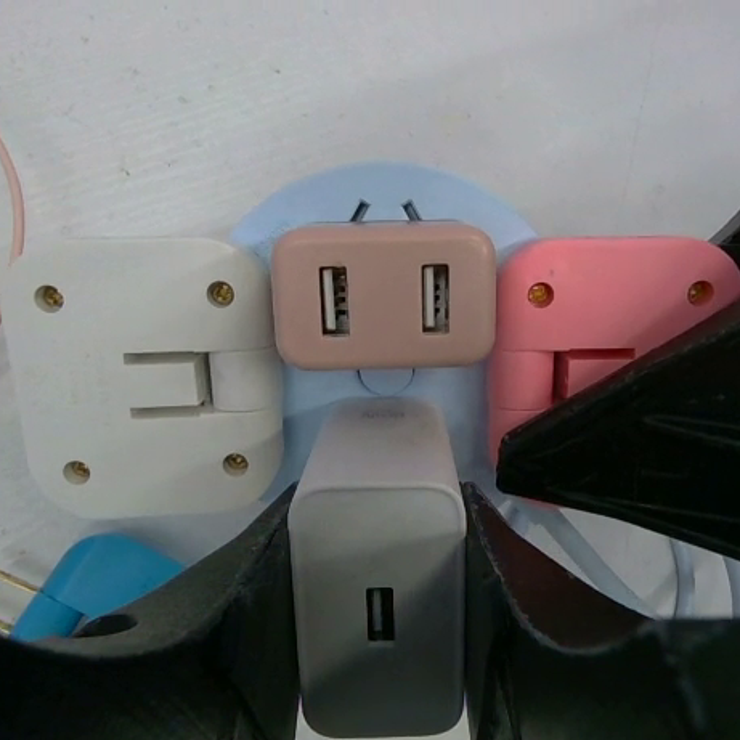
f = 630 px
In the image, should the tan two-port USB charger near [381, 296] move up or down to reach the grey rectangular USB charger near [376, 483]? down
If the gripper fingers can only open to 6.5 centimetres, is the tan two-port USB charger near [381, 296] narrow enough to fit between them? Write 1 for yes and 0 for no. 1
